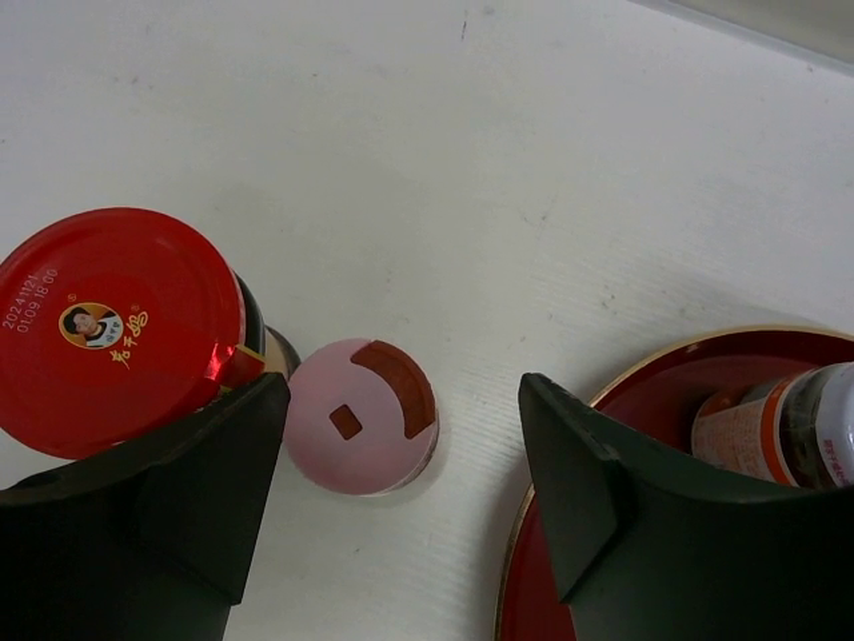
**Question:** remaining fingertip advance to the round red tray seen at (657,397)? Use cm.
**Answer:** 6.1 cm.

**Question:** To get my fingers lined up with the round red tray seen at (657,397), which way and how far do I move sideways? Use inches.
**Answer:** Right: 5.1 in.

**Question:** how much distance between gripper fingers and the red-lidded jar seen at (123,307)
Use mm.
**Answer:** 75 mm.

